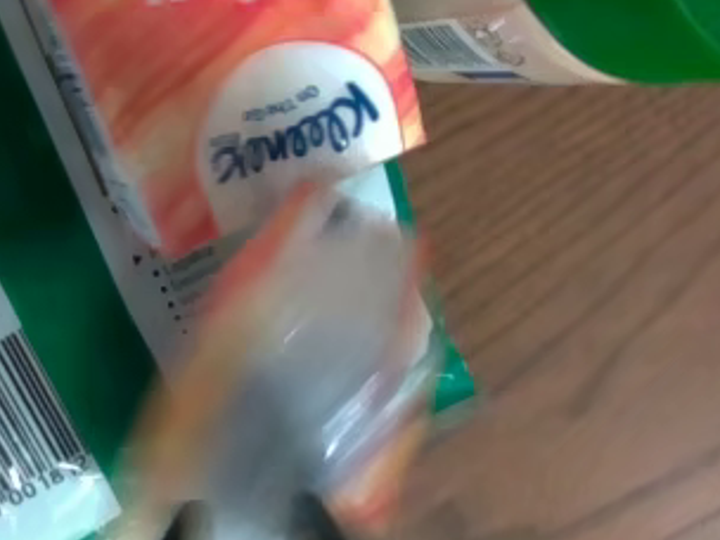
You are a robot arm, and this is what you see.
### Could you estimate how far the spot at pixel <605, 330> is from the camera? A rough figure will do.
227 mm

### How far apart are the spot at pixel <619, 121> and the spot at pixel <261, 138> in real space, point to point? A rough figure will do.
124 mm

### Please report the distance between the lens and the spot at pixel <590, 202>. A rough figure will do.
214 mm

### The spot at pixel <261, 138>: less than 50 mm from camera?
No

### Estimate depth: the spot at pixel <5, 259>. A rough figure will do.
129 mm

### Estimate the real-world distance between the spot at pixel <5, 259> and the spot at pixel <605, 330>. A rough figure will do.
163 mm

